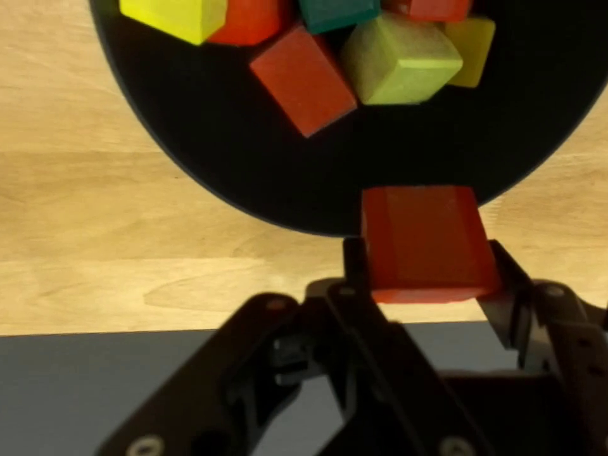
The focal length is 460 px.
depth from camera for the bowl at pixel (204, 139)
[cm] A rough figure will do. roughly 17cm
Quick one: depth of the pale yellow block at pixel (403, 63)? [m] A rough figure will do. roughly 0.17m
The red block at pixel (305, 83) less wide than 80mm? yes
